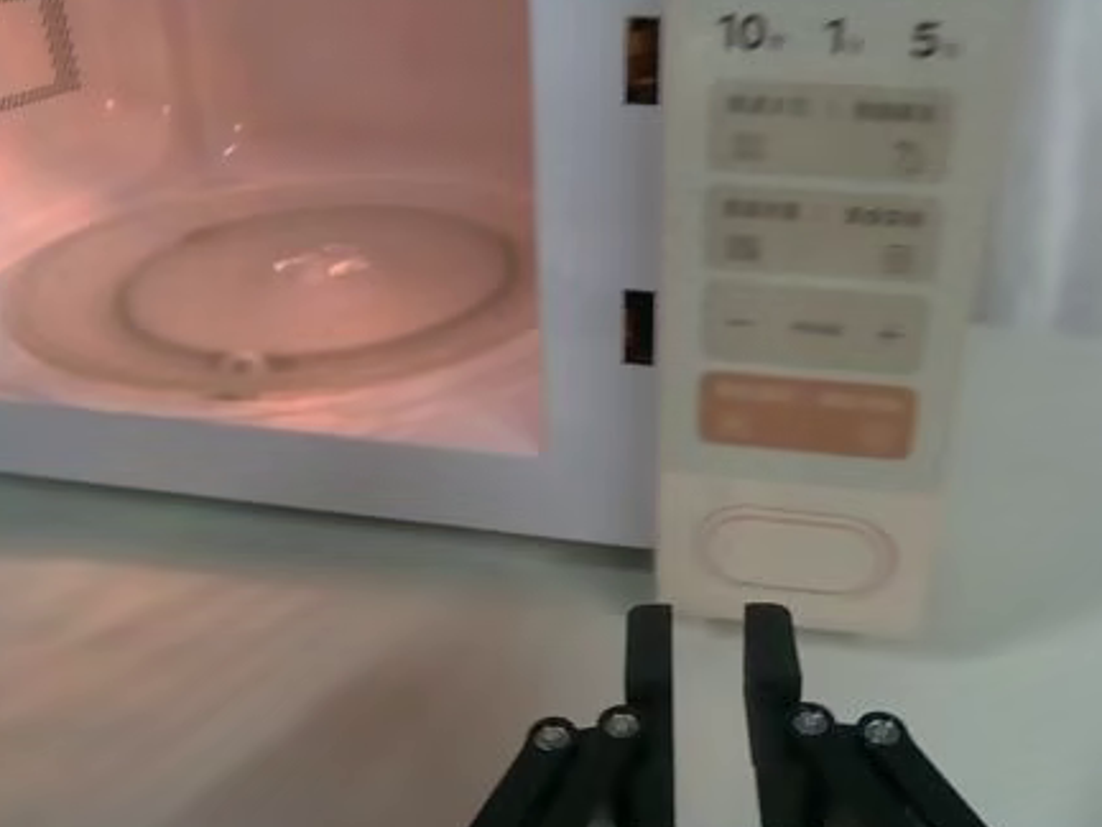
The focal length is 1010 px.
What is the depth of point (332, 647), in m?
0.309
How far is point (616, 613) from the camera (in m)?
0.324
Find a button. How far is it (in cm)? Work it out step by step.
Location: (794, 550)
Endpoints: (702, 542), (897, 561)
Span in pixels = √((897 − 702)² + (561 − 542)²) = 196 px
Physical span ≈ 5.5 cm
Distance = focal length × physical span ÷ span in pixels = 1010 × 5.5 ÷ 196 = 28.3 cm
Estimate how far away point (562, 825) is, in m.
0.127
